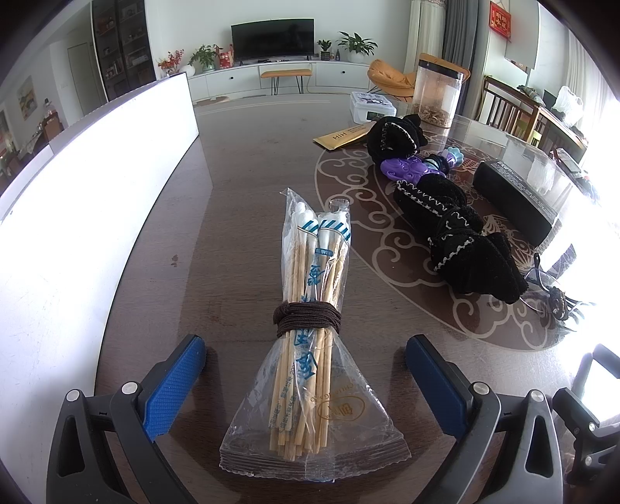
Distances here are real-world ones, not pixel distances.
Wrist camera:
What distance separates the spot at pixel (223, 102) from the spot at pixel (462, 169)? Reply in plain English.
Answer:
The distance is about 17.6 inches.
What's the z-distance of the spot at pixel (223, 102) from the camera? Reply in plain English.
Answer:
15.1 inches or so.
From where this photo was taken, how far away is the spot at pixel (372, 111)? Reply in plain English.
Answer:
Somewhere near 10.4 inches.
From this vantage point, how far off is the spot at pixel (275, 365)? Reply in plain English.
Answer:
Roughly 3.4 inches from the viewpoint.
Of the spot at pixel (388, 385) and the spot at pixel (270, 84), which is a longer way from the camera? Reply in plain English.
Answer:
The spot at pixel (270, 84) is the more distant one.
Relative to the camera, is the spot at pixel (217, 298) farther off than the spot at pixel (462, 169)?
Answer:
Nope.
